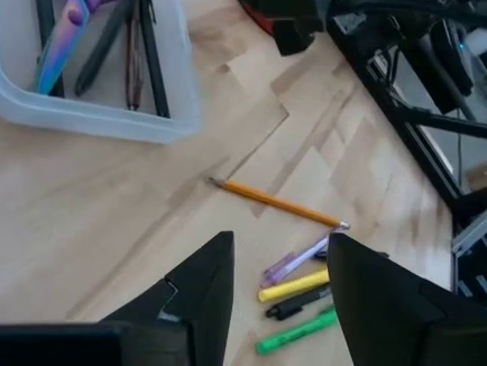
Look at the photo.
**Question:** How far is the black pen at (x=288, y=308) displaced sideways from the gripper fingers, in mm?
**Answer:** Best guess: 22mm to the right.

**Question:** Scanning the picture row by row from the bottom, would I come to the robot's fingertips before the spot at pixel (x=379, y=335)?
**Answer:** No.

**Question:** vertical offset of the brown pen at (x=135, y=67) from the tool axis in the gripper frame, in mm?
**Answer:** The gripper should go 44mm up.

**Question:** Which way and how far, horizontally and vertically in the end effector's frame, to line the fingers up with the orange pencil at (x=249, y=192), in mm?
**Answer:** Go 10mm to the left and 60mm down.

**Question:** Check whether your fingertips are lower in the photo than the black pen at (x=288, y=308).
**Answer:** No.

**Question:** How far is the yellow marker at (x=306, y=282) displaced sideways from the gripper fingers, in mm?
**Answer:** Best guess: 40mm to the right.

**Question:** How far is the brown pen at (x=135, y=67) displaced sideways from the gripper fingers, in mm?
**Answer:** Best guess: 99mm to the left.

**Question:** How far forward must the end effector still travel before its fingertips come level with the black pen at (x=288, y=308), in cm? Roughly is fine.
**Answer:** 14cm from the fingertips.

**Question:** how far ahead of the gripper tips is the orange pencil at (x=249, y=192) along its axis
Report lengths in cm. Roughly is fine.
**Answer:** About 20cm, forward only.

